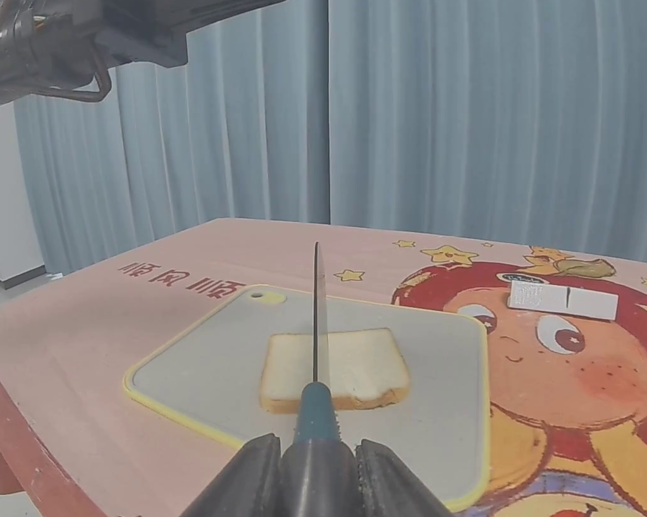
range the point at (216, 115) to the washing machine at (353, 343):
not in view
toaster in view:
no
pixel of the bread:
(335, 370)
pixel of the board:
(195, 373)
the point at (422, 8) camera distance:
87 cm
